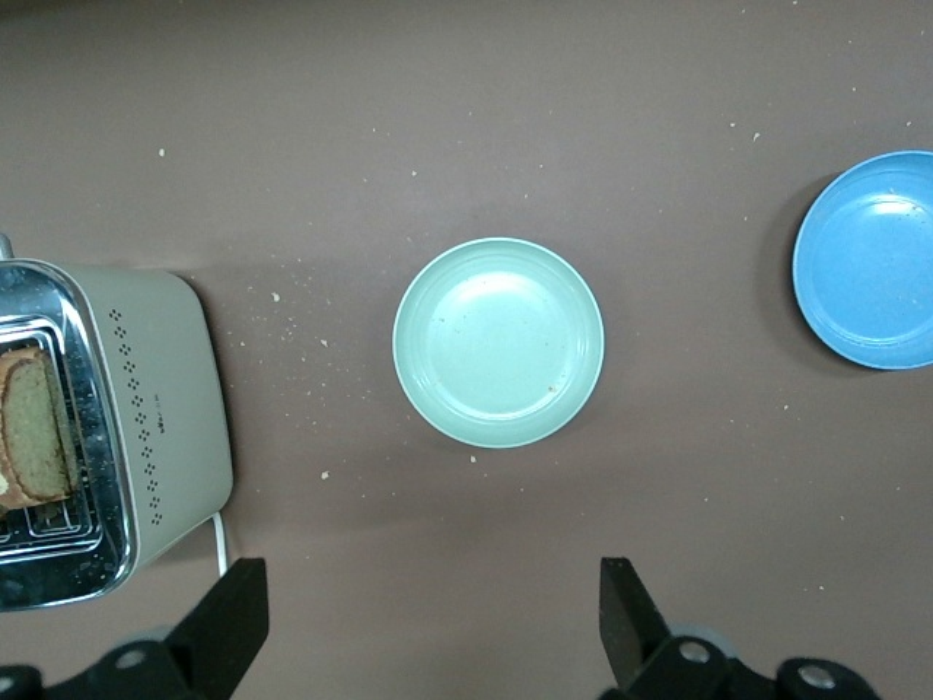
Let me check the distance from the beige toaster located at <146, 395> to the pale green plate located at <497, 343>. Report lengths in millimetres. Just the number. 300
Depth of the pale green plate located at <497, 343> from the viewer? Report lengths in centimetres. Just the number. 54.3
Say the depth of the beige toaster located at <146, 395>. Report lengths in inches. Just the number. 16.9
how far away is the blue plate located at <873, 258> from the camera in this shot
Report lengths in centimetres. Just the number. 52.2
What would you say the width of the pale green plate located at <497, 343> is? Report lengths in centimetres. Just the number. 19.8
